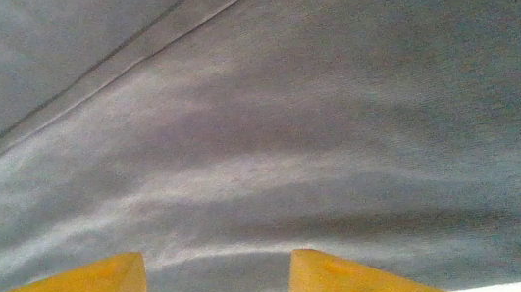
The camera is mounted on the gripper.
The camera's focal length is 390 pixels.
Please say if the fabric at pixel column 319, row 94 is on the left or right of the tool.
I'd say right.

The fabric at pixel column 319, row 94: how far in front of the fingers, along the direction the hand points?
About 0.059 m.

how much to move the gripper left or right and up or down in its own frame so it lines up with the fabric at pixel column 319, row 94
It's 0.036 m right and 0.022 m up.

